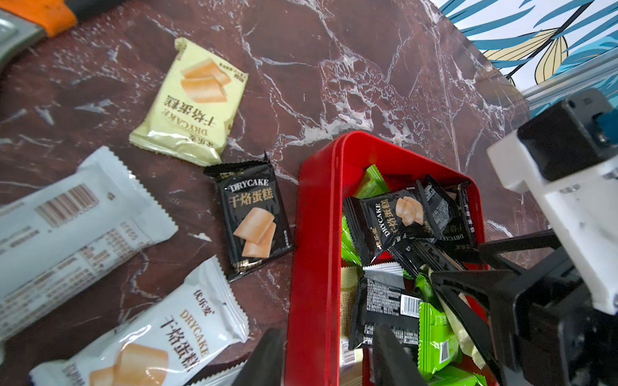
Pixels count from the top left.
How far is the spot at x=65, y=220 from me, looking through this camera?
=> 0.131 m.
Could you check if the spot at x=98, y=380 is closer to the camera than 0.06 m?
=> Nope.
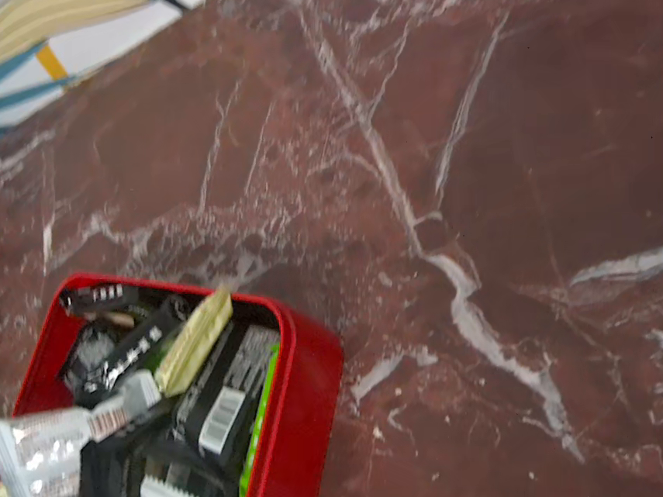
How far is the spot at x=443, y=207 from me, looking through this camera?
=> 0.293 m.
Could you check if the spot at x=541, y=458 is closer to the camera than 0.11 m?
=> Nope.
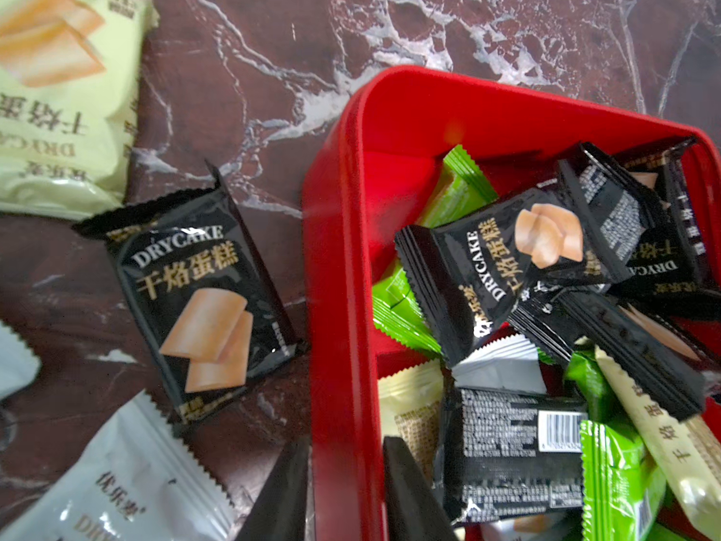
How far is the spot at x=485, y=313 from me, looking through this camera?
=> 0.128 m.
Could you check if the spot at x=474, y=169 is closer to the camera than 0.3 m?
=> Yep.
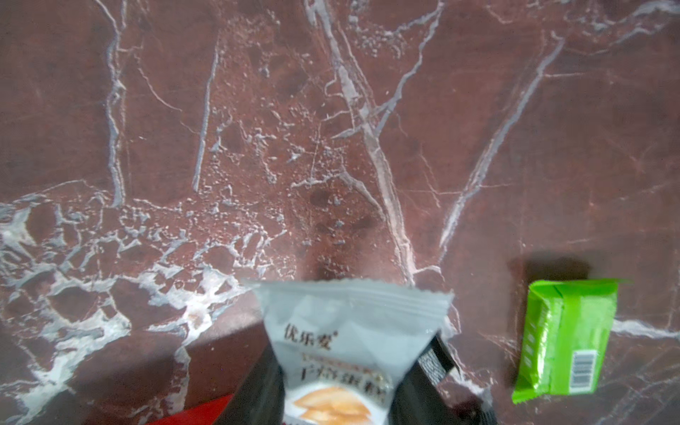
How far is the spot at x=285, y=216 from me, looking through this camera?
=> 0.131 m.
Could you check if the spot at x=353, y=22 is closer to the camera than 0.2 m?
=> Yep.
